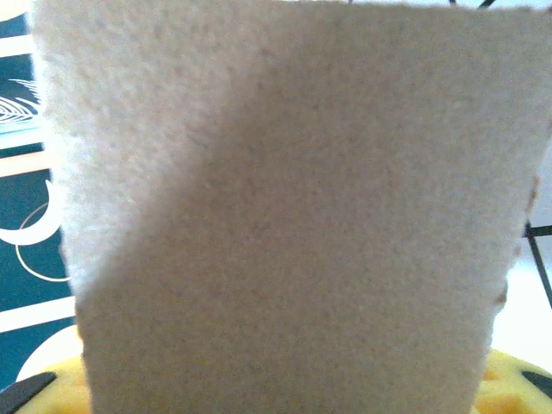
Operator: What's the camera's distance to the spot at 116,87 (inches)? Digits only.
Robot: 1.8
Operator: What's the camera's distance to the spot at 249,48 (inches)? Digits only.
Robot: 1.7
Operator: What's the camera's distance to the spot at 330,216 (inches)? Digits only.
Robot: 2.0
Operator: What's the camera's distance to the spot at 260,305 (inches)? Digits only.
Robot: 2.1
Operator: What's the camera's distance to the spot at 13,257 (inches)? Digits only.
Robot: 29.8
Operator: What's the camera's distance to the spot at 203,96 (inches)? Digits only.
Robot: 1.8
